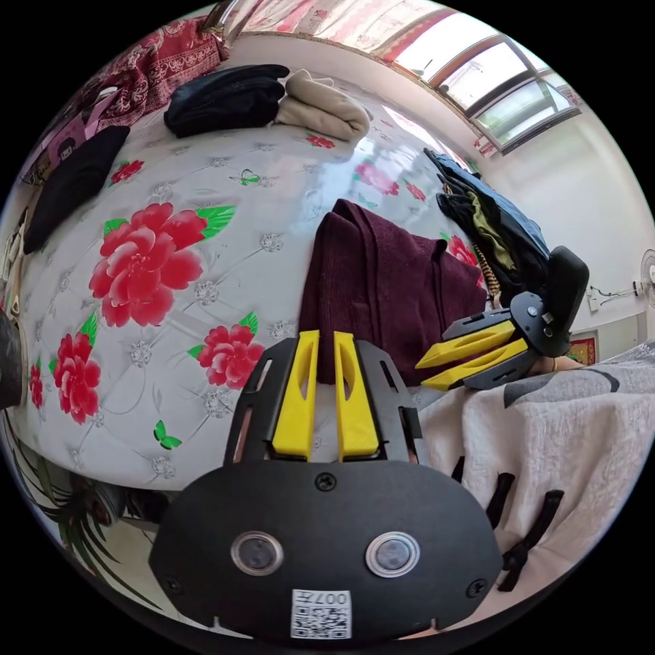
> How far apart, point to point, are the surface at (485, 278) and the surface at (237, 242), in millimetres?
658
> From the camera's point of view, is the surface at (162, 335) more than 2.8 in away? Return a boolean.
true
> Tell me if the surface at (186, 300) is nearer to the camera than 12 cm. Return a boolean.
false
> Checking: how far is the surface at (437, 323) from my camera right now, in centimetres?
28.1
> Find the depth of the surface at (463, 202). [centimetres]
49.0
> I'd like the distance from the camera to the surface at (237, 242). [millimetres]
210
